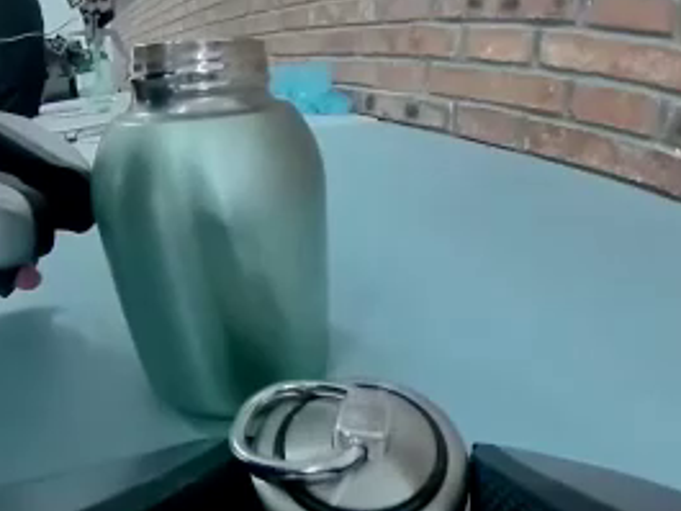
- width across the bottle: 6.4 cm
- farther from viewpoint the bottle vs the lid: The bottle
